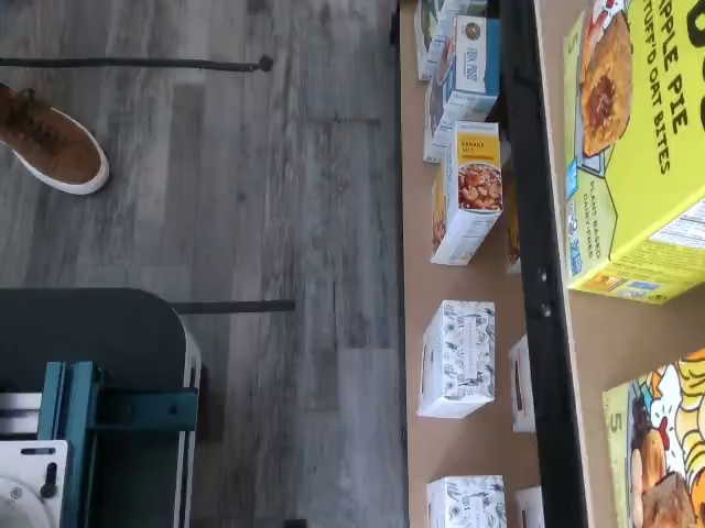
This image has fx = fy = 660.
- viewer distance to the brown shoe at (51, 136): 104.2 cm
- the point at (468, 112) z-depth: 92.7 cm
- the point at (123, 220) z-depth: 110.0 cm
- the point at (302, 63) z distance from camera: 121.2 cm
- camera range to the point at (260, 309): 105.9 cm
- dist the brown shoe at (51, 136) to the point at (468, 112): 64.3 cm
